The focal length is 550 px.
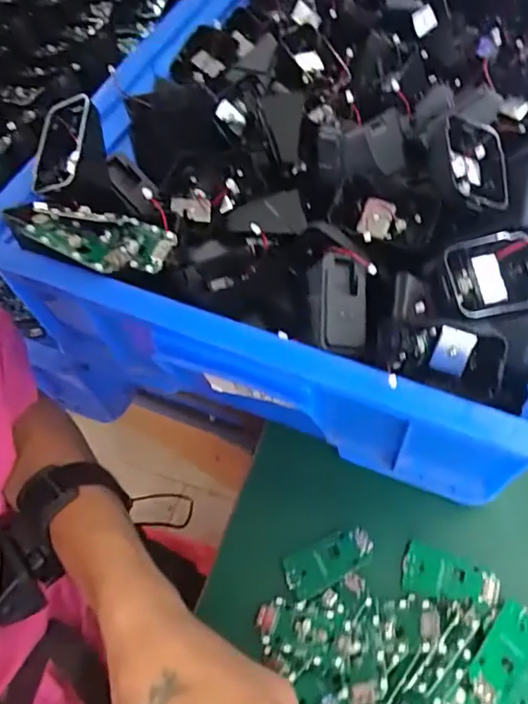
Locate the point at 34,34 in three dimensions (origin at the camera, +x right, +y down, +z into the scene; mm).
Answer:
(-297, -416, 743)

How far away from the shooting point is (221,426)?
2.639ft

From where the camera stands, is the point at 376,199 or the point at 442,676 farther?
the point at 376,199

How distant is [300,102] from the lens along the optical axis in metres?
0.468

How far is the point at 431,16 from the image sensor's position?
0.565 m

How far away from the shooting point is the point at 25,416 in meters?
0.392

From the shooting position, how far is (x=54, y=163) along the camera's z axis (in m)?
0.399

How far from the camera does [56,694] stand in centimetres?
42.8

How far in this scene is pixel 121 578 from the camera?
30.9 centimetres

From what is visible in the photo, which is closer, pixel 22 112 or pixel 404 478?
pixel 404 478

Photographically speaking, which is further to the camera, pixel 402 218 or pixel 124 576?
pixel 402 218

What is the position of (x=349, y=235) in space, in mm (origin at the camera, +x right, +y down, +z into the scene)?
(58, -77, 358)

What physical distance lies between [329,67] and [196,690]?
0.522 meters

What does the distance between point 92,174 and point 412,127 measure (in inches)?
9.19

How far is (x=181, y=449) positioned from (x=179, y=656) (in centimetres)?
87.5

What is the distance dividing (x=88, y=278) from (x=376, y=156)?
0.213 m

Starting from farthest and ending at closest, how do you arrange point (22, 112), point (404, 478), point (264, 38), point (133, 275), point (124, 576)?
point (22, 112), point (264, 38), point (404, 478), point (133, 275), point (124, 576)

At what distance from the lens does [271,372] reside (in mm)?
318

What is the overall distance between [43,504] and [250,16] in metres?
0.470

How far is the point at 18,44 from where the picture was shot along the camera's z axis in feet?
2.408

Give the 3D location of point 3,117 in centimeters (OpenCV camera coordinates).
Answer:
(-30.1, -27.3, 66.5)

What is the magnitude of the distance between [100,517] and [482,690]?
0.256m

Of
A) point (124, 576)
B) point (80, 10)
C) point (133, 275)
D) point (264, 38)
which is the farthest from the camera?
point (80, 10)
